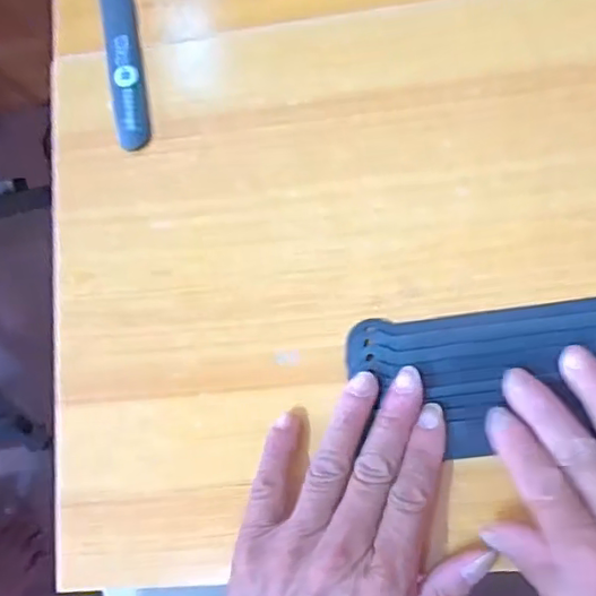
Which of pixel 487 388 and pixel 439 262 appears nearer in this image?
pixel 487 388

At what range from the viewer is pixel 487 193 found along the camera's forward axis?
0.34 meters

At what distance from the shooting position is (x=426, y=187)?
34.5cm

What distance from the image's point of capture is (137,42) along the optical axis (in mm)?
414

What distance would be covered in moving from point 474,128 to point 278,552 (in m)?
0.24

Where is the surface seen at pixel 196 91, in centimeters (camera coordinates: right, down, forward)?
(-5.3, -11.4, 40.1)

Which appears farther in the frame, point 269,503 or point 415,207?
point 415,207

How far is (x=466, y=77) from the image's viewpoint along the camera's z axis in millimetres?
354

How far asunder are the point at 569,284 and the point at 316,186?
14.6 centimetres

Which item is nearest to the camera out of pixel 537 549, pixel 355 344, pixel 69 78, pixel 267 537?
pixel 537 549

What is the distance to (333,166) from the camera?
1.201 ft

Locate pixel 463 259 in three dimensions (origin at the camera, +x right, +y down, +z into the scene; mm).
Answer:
(86, -20, 330)

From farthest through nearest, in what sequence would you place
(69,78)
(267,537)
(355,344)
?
(69,78) → (355,344) → (267,537)

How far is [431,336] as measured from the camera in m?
0.32

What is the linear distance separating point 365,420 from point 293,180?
0.14 meters

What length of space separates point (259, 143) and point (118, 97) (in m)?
0.08

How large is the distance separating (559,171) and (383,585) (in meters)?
0.22

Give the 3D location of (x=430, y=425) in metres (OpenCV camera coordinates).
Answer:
(0.063, 0.061, 0.297)

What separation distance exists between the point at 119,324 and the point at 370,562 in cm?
19.0

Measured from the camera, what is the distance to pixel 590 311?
30.1 cm

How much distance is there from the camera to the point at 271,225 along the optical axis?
369 mm

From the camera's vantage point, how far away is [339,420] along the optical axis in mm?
303

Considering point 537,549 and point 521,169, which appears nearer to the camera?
point 537,549
